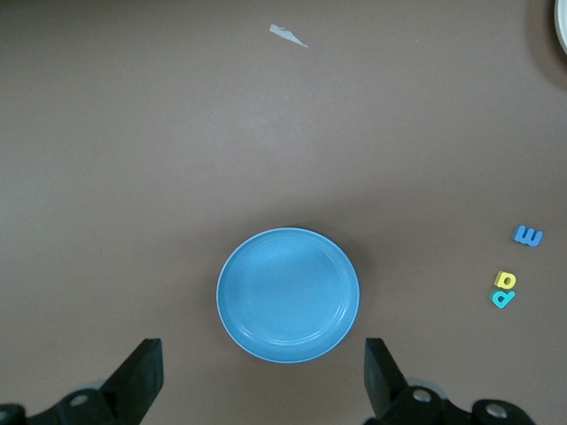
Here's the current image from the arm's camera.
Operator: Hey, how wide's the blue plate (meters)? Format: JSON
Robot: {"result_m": 0.196}
